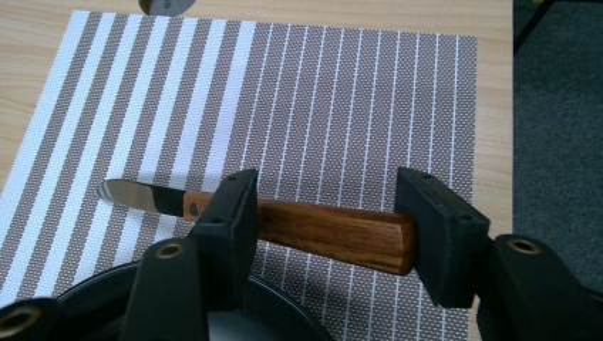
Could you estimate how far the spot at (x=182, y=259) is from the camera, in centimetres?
Depth: 6.5 cm.
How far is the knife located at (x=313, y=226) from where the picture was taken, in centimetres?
Roughly 9.4 cm.
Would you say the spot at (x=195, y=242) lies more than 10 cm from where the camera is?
no
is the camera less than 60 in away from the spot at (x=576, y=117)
yes
